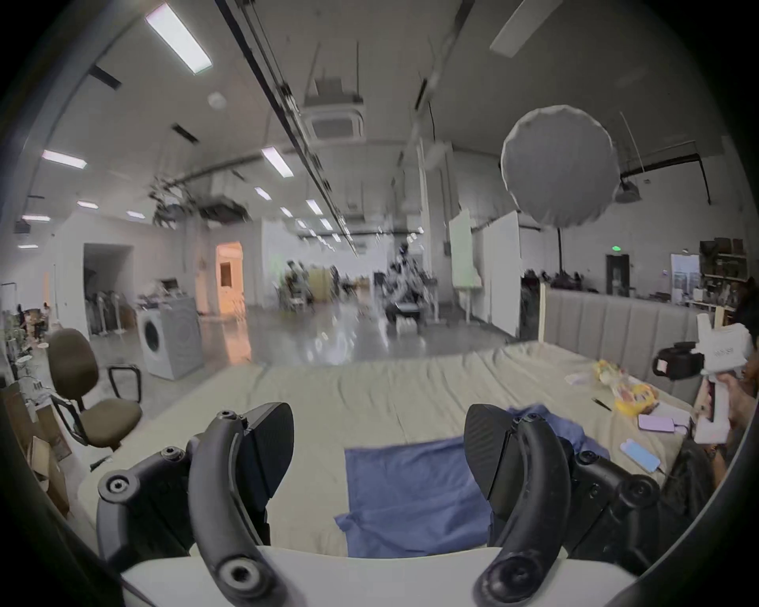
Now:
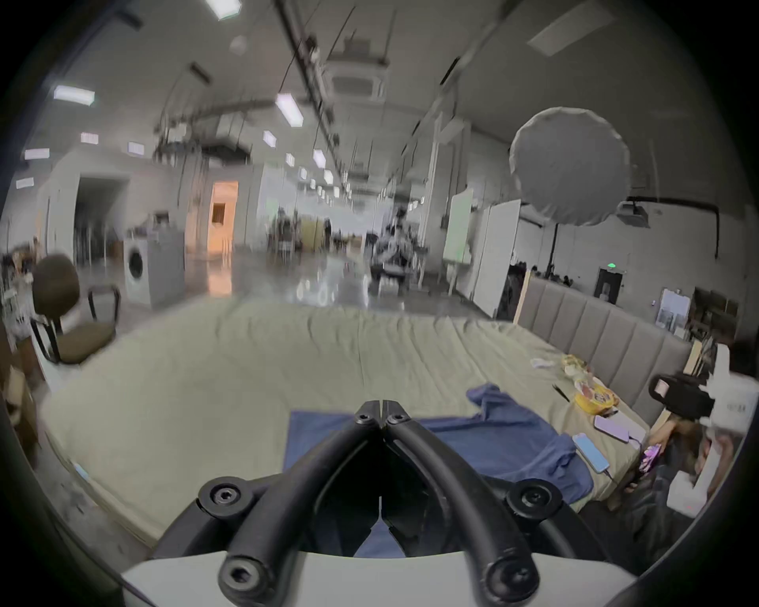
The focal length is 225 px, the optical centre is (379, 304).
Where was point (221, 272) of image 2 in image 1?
[237, 335]
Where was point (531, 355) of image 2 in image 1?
[564, 373]
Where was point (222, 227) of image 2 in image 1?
[231, 288]
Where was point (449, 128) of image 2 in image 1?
[432, 153]
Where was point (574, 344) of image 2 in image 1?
[603, 349]
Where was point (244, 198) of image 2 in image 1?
[248, 256]
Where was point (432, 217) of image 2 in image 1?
[434, 247]
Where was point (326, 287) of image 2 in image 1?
[343, 336]
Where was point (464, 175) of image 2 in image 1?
[456, 197]
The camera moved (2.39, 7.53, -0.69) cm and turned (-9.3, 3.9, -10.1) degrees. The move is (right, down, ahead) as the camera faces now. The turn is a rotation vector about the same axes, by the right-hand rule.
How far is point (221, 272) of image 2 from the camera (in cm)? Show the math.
Same point in image 1: (237, 335)
Lens distortion: too large to triangulate
Estimated depth ≈ 371.1 cm
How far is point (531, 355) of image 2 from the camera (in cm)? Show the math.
Same point in image 1: (564, 373)
Lens distortion: too large to triangulate
Estimated depth ≈ 88.6 cm
